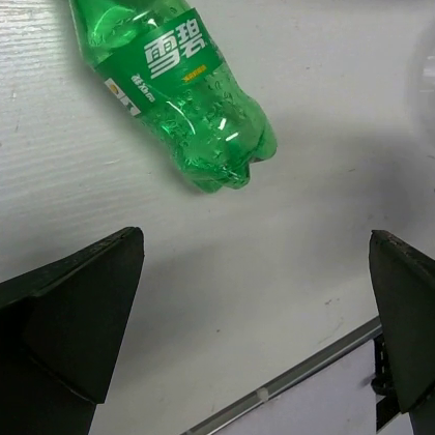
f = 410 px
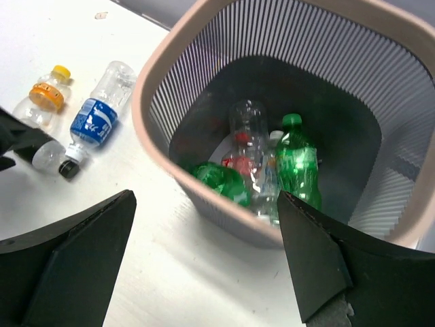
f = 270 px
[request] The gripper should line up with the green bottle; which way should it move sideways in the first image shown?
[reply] left
